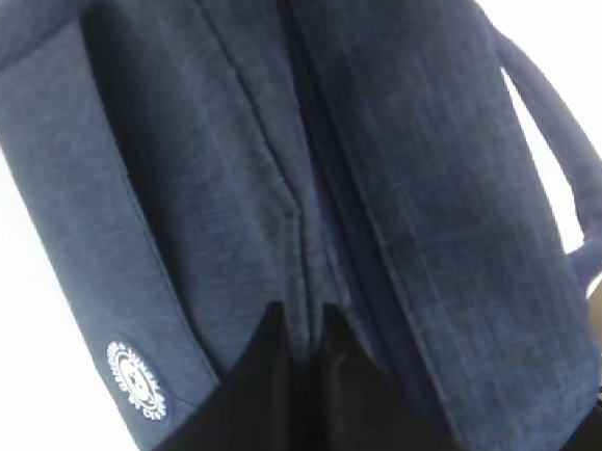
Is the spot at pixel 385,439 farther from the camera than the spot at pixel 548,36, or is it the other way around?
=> the spot at pixel 548,36
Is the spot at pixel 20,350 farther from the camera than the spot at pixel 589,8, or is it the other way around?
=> the spot at pixel 589,8
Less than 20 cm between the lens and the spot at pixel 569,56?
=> no
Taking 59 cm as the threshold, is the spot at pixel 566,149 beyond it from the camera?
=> no
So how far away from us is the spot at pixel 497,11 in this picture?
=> around 32.2 cm
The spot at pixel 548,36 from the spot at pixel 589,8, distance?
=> around 3.8 cm
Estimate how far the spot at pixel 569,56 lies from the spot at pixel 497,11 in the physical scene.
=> around 5.8 cm
